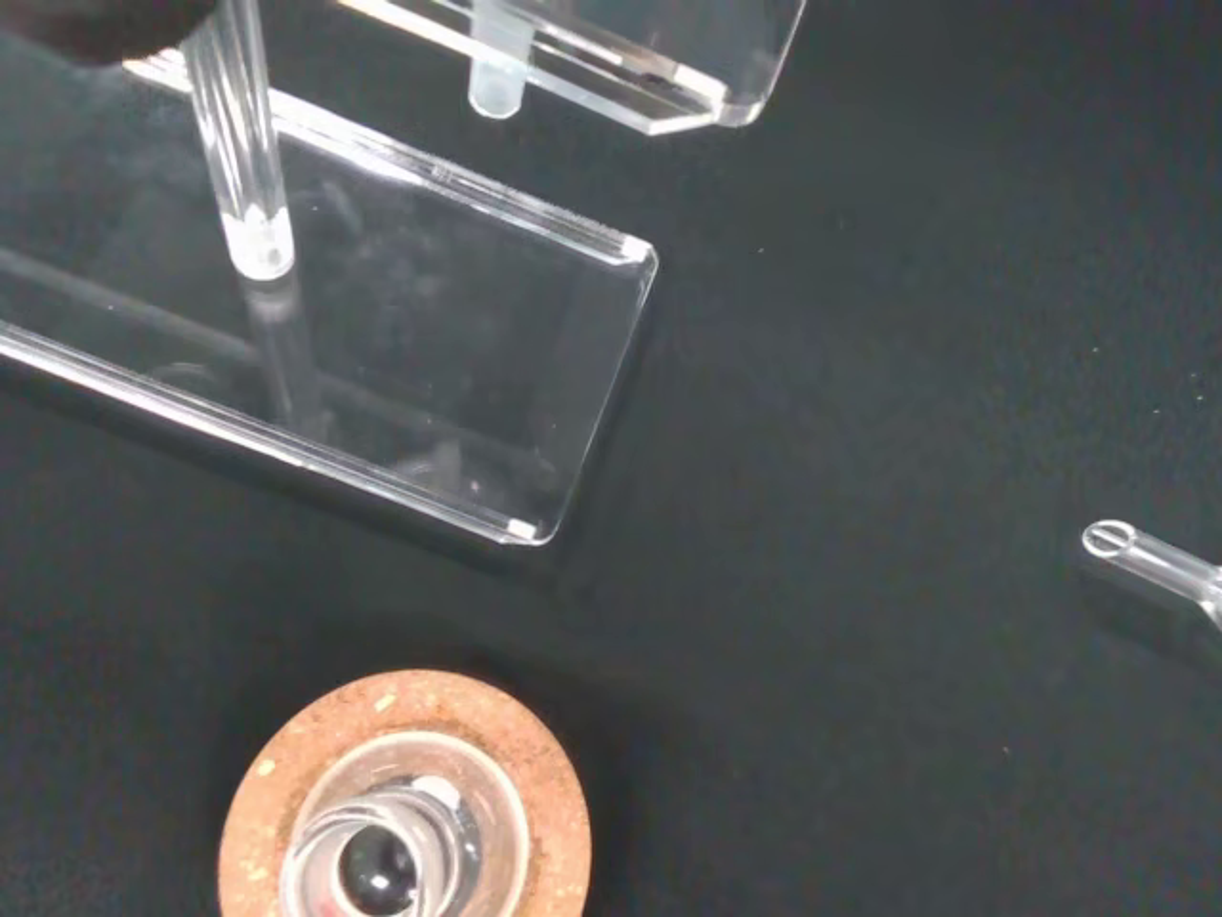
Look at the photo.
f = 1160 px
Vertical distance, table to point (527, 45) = 17.0 cm
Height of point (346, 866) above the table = 6.0 cm
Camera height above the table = 29.4 cm
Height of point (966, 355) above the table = 0.0 cm
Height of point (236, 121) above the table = 7.1 cm
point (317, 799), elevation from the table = 2.8 cm
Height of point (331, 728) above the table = 2.5 cm
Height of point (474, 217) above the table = 0.0 cm
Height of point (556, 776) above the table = 2.6 cm
